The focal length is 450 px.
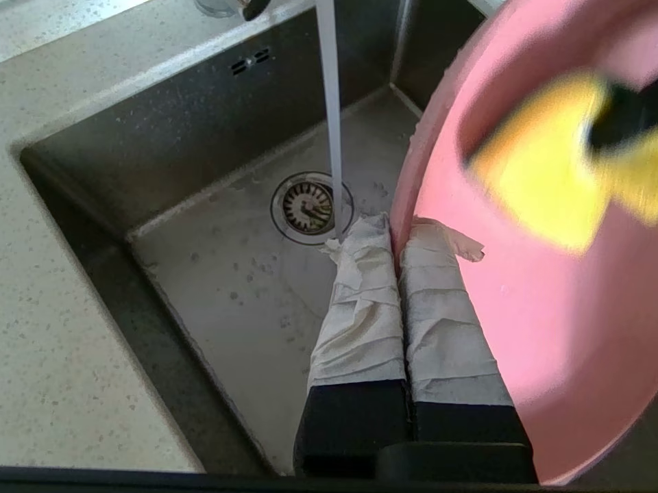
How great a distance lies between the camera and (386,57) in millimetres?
648

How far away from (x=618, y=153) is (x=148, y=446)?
32.6 centimetres

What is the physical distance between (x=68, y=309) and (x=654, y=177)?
380mm

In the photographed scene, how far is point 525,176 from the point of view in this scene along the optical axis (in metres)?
0.15

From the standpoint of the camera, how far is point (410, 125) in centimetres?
68.6

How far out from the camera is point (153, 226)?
24.08 inches

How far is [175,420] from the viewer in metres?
0.33

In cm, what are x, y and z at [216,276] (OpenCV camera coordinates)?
(-14.6, 3.9, 59.4)

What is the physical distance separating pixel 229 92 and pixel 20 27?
20.0 cm

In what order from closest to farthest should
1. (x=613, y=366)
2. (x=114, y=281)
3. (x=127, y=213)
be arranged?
1. (x=613, y=366)
2. (x=114, y=281)
3. (x=127, y=213)

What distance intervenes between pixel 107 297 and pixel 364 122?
454 millimetres

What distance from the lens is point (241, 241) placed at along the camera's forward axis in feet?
2.01

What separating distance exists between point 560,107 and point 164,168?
0.50m

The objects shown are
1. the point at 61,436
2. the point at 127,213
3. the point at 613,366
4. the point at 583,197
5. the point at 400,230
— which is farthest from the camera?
the point at 127,213

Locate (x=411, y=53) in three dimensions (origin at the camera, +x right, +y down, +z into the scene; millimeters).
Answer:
(119, -275, 631)

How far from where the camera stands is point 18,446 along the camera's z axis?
0.31 metres

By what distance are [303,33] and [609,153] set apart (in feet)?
1.50

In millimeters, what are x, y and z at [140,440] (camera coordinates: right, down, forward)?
(-131, 135, 313)

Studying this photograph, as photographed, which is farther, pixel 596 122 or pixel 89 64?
pixel 89 64

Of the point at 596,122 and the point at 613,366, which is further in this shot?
the point at 613,366

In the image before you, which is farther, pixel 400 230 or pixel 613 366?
pixel 613 366

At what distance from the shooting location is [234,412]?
1.749 ft

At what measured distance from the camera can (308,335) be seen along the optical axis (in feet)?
1.87
